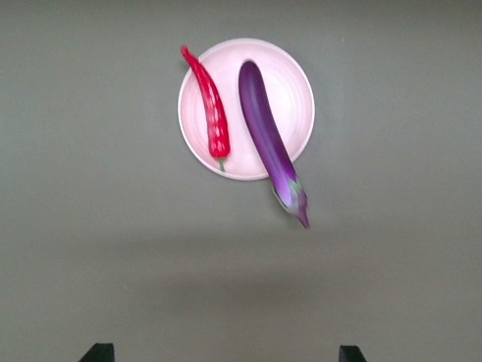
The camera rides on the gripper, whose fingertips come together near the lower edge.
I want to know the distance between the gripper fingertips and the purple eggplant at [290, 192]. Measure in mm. 370
